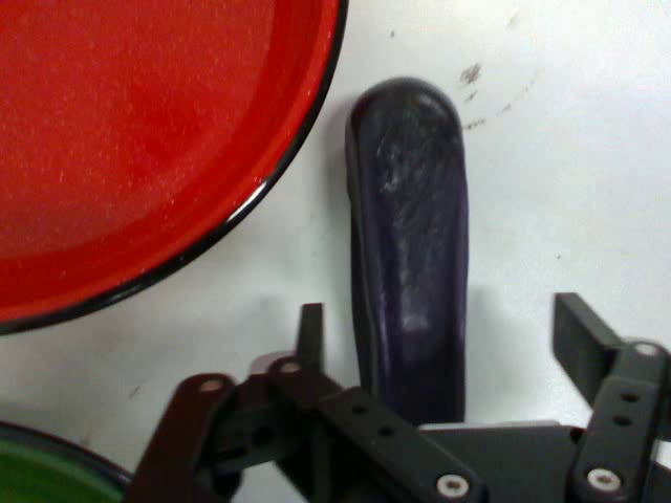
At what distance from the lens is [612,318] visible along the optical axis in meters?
0.221

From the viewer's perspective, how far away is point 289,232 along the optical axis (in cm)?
21.7

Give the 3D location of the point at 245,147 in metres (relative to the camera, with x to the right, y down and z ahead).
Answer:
(-0.030, -0.034, 0.209)

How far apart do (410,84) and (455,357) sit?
0.086m

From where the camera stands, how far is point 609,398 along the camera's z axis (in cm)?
11.6

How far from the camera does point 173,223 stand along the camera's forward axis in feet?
0.663

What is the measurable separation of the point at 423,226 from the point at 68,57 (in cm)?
13.4

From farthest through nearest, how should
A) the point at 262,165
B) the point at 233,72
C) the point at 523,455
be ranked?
1. the point at 233,72
2. the point at 262,165
3. the point at 523,455

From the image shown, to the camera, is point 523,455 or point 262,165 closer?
point 523,455

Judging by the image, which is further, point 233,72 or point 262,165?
point 233,72

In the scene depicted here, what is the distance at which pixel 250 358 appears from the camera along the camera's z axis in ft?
0.684

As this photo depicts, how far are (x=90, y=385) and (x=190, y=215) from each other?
63mm

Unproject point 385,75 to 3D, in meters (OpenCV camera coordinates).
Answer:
(0.018, -0.063, 0.230)

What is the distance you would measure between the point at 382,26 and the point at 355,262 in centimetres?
9.1

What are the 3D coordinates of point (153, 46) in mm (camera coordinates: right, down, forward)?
(-63, -71, 221)

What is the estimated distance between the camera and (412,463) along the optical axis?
0.098m

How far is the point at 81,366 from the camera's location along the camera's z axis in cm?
20.3

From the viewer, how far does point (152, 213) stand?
0.210m

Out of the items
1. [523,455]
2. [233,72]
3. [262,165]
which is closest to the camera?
[523,455]

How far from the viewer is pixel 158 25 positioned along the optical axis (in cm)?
22.2

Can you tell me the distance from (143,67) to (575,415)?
18.8 cm

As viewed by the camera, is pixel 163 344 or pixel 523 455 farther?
pixel 163 344

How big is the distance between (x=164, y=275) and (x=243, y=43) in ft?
0.285
